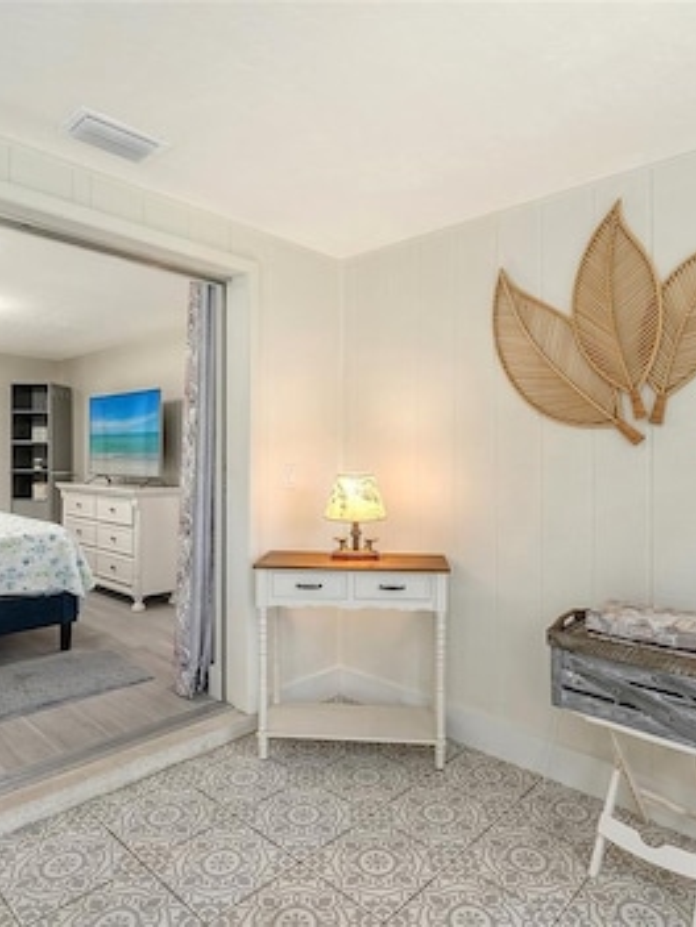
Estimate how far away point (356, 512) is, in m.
2.610
